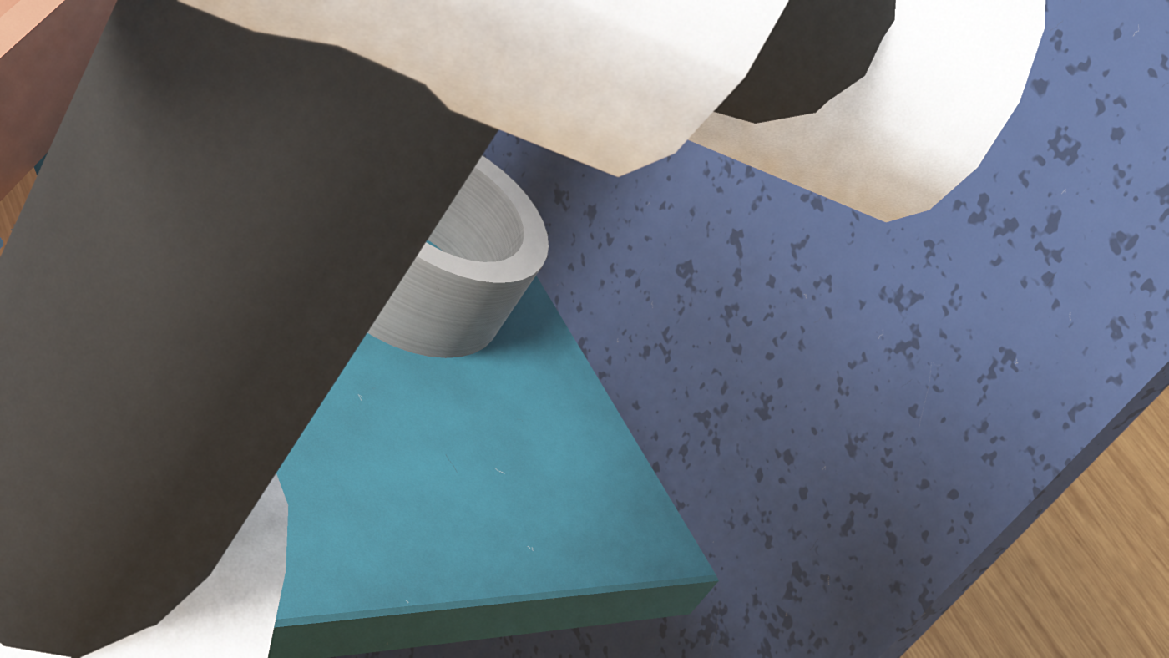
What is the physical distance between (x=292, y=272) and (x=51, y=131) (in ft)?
1.459

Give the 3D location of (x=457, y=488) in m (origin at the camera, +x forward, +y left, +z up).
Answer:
(0.758, 0.053, -0.066)

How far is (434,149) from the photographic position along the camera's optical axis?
0.340m

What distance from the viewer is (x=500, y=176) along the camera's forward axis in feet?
2.804

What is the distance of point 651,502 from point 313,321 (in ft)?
1.532

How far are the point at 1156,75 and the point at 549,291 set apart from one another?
43.6 cm

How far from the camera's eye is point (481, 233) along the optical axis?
860 mm

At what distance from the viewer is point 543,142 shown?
1.109 feet

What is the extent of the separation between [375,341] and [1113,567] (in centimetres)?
161.2

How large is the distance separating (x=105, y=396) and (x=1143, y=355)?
0.580m

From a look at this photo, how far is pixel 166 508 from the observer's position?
0.395 meters

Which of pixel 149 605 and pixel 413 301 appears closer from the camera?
pixel 149 605

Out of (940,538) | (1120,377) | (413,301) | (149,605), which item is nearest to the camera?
(149,605)

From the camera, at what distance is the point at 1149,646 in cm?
212.3

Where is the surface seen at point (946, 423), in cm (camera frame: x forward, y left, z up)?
(91.7, -18.1, -4.7)

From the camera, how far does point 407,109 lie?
0.327 m

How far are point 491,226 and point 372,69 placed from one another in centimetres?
53.5

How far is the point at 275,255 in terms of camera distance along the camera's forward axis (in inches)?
13.68

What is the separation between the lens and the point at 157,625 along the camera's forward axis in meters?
0.436

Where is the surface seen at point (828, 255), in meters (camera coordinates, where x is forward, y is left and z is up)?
(0.978, -0.130, 0.039)

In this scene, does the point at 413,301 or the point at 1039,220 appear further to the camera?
the point at 1039,220

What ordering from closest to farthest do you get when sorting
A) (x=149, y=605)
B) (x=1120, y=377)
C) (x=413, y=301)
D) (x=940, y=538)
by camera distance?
(x=149, y=605) → (x=413, y=301) → (x=1120, y=377) → (x=940, y=538)
